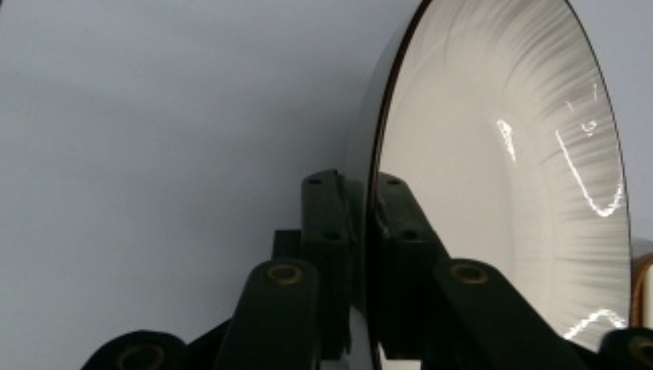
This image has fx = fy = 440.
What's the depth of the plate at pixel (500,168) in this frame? 18.9 cm, roughly.
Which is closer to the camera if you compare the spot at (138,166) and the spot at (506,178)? Should be the spot at (138,166).
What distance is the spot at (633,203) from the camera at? Looks like 23.0 cm.
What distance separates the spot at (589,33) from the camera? Approximately 23.6 cm.
